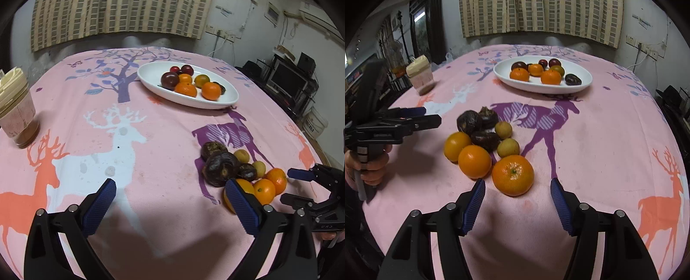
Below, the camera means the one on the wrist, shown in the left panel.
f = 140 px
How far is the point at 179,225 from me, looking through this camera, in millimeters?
117 mm
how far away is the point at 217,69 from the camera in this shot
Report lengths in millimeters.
535 mm
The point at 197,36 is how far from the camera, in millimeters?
813 mm
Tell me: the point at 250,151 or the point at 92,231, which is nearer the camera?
the point at 92,231
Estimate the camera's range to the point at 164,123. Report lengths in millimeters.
213 mm
